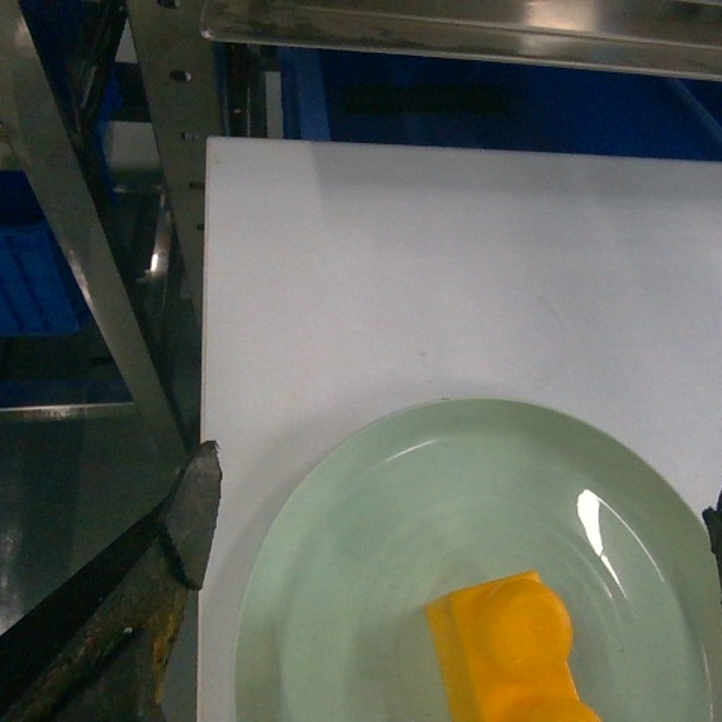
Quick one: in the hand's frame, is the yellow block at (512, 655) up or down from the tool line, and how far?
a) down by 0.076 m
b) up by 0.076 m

a)

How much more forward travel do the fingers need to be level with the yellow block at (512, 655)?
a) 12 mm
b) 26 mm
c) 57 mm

b)

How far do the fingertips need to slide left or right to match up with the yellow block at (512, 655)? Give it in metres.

right by 0.020 m

